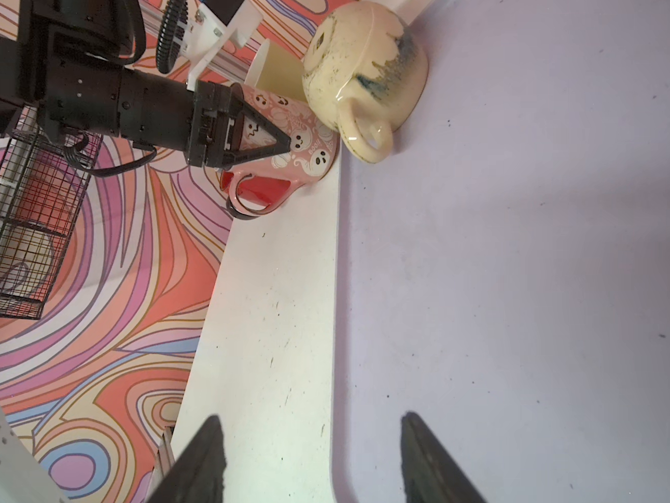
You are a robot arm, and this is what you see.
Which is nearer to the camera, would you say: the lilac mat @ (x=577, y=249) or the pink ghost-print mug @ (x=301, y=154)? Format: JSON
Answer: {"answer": "lilac mat"}
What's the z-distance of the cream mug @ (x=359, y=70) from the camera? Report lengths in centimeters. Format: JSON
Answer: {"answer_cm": 26.5}
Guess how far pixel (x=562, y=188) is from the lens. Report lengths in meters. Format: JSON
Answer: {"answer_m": 0.186}
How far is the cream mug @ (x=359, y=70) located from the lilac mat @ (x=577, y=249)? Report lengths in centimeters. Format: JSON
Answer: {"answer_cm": 18.7}
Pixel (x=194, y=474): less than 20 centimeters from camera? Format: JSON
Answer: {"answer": true}
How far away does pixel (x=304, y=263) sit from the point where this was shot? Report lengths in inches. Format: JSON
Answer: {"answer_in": 15.6}
